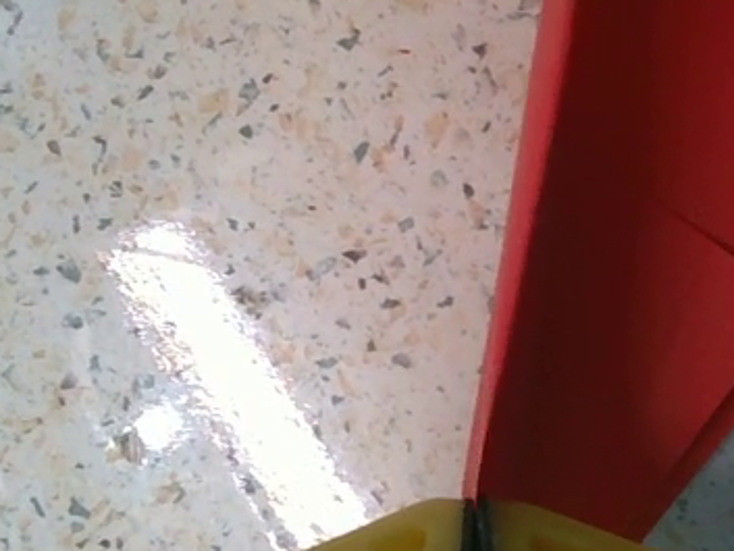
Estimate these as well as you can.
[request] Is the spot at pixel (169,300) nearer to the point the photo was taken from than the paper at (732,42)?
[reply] no
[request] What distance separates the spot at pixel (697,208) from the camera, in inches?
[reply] 4.0in
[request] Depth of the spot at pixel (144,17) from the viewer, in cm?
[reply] 13.5cm
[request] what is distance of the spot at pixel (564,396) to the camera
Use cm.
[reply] 10.6cm
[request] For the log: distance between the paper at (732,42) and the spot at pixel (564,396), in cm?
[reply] 5.1cm
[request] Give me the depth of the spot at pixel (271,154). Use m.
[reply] 0.127m
